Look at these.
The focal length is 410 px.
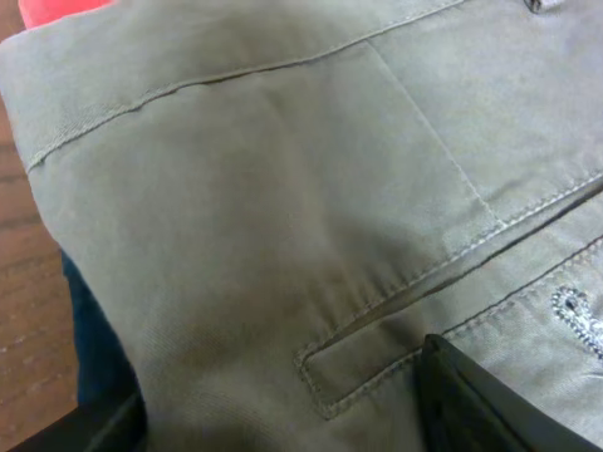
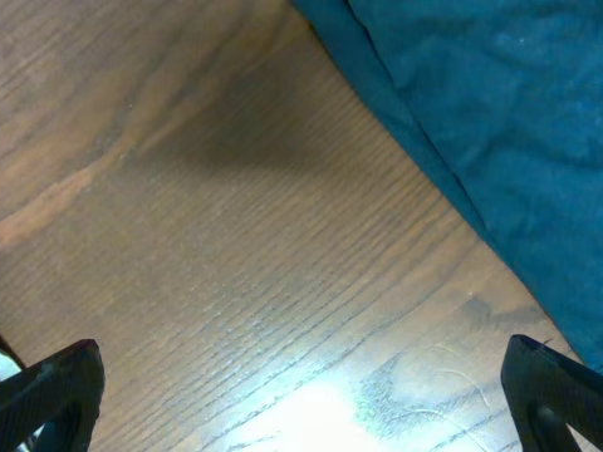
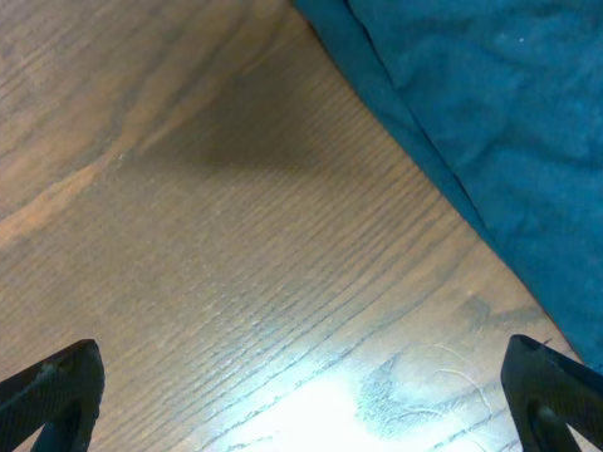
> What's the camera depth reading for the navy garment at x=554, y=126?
9.0in.
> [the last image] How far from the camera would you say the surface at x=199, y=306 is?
9.1in.
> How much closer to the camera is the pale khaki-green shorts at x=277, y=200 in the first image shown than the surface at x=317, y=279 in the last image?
5.5in.
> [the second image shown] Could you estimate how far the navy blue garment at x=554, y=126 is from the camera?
9.0in.
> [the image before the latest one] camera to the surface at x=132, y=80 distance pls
9.3in.
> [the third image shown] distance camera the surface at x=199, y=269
9.1in.
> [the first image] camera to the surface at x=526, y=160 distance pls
4.3in.
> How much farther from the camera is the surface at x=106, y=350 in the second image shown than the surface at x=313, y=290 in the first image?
5.8in.
